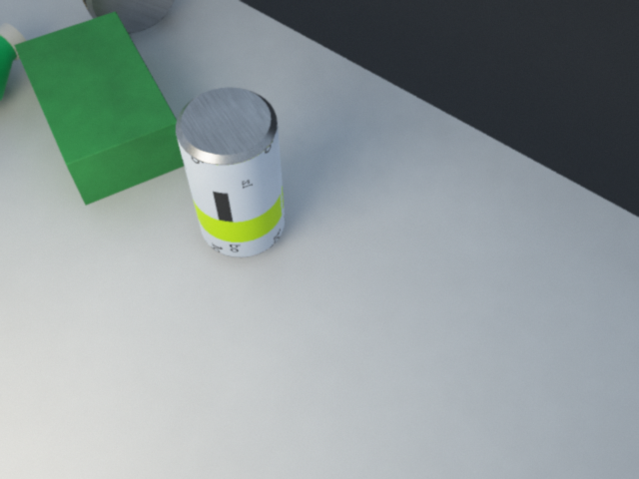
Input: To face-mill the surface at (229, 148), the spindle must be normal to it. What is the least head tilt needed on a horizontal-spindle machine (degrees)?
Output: approx. 90 deg
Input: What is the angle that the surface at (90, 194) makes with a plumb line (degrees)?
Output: approx. 0 deg
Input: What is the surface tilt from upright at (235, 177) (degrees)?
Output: approx. 0 deg
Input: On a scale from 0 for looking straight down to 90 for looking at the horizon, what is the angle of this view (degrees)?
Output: approx. 32 deg
